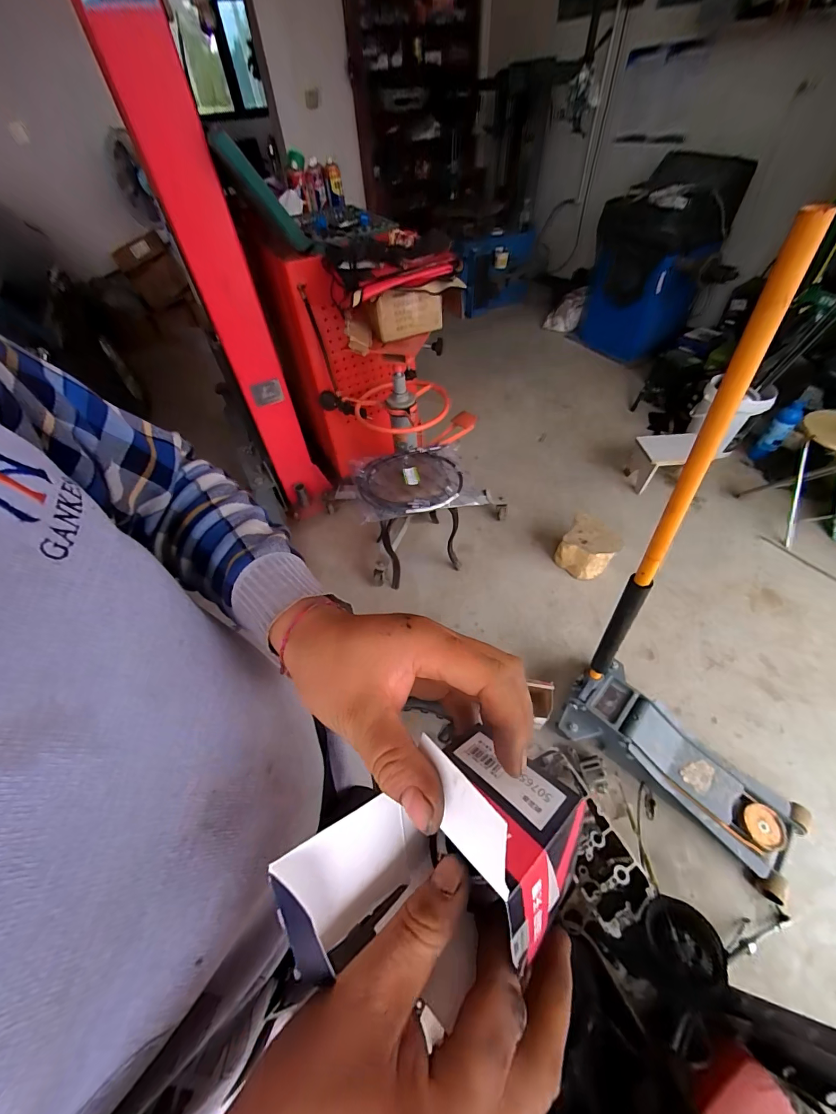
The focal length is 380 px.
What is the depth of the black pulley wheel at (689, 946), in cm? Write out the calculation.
Edge pixels: (656, 895), (723, 986)
Actual size ≈ 25.5 cm
Size in the image = √((723 − 656)² + (986 − 895)²) = 113 px
Distance = focal length × actual size ÷ size in the image = 380 × 25.5 ÷ 113 = 85.8 cm
